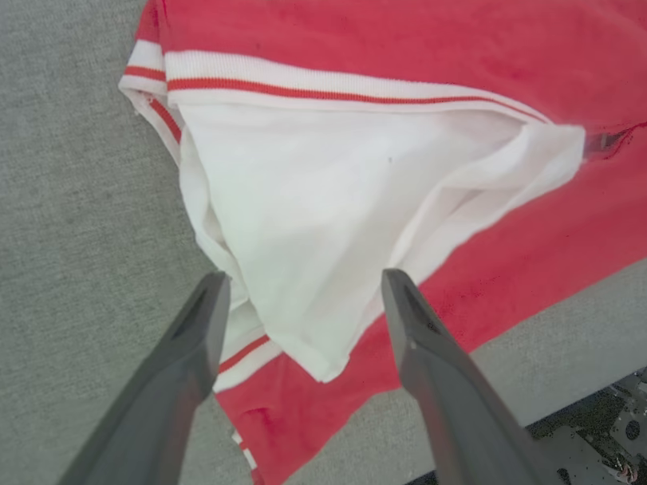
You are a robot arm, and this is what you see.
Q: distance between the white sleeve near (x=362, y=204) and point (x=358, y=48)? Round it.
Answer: 6cm
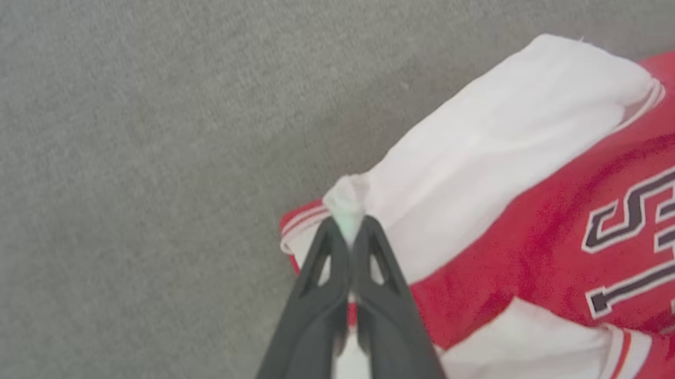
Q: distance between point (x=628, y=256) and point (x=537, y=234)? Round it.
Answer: 5cm
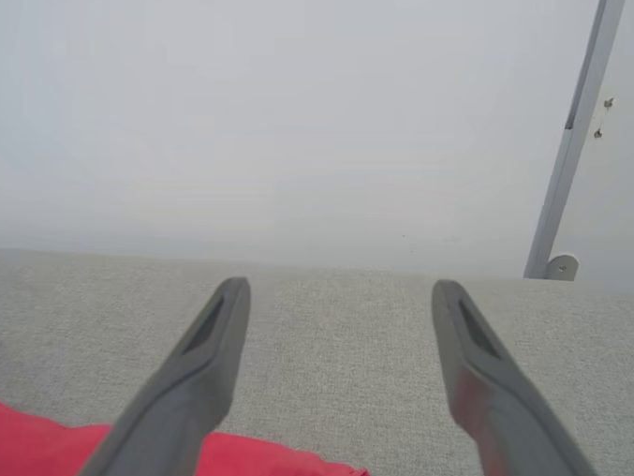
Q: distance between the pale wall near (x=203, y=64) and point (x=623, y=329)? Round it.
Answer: 48cm
